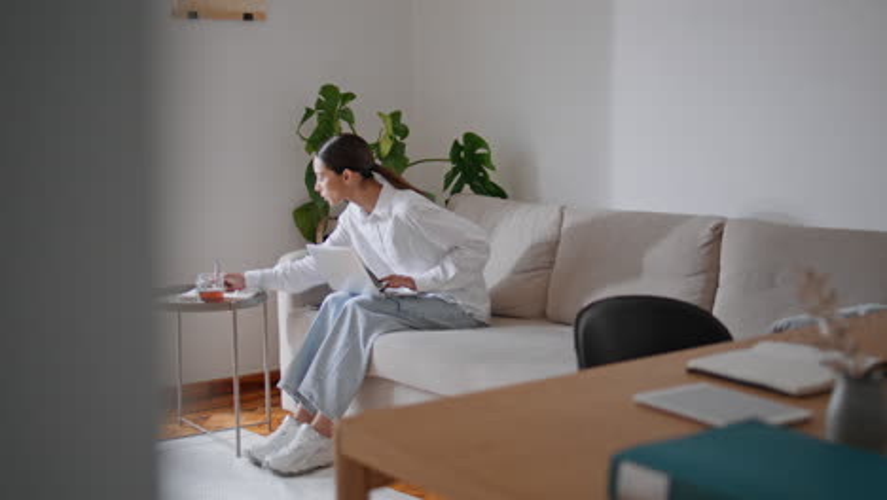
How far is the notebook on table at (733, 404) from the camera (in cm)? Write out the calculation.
Endpoints: (634, 396), (811, 417)
True size ≈ 24.5 cm
Size in the image = √((811 − 634)² + (417 − 396)²) = 178 px
Focal length ≈ 1020 px
Depth = focal length × true size / size in the image = 1020 × 24.5 / 178 = 140.4 cm
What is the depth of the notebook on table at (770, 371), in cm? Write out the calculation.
Endpoints: (700, 357), (831, 389)
True size ≈ 21.0 cm
Size in the image = √((831 − 700)² + (389 − 357)²) = 135 px
Depth = focal length × true size / size in the image = 1020 × 21.0 / 135 = 158.7 cm
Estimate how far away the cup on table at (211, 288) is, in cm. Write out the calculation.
Endpoints: (209, 273), (209, 303)
True size ≈ 10.7 cm
Size in the image = 303 − 273 = 30 px
Depth = focal length × true size / size in the image = 1020 × 10.7 / 30 = 363.8 cm
